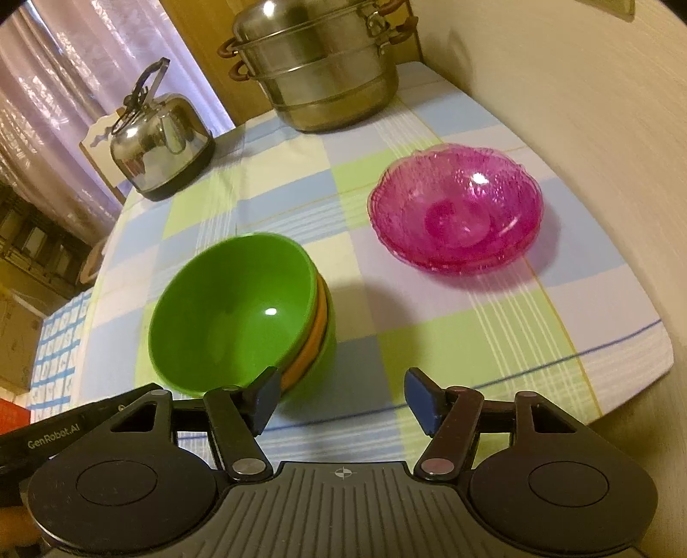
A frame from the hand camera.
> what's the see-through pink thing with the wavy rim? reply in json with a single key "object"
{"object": "bowl"}
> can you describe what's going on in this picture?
a black gripper is reaching over a table covered with a pastel checked cloth. on the table there's a green bowl tipped on its side with something orange behind its rim, plus a pink glass bowl, a shiny kettle and a stacked metal pot. a curtained window is off to the left and a plain wall is on the right.
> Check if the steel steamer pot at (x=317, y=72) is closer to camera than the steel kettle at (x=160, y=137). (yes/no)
yes
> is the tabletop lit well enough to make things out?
yes, it's bright enough to see everything on the table clearly, with some soft shadows.
